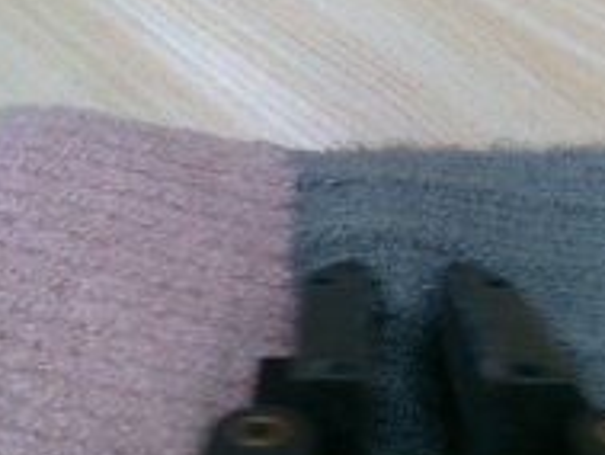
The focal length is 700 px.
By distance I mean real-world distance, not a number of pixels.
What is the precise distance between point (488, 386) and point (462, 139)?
68mm

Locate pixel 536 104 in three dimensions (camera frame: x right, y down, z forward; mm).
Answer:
(45, -24, 134)

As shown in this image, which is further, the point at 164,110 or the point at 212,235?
the point at 164,110

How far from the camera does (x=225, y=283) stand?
0.10m

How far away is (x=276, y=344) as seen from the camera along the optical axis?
0.10m

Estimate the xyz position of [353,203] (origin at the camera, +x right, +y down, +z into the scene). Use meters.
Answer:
(0.008, -0.004, 0.112)

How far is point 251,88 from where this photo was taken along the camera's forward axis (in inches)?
5.44

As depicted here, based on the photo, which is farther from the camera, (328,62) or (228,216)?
(328,62)

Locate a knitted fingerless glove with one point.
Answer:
(552, 302)

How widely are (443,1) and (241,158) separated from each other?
0.190 feet

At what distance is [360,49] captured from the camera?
0.461 ft

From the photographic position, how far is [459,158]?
0.12 meters

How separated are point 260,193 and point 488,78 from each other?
0.178ft

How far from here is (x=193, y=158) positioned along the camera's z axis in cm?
11.9

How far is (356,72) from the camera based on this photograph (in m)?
0.14

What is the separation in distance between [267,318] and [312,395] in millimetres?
32

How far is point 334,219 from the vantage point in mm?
111
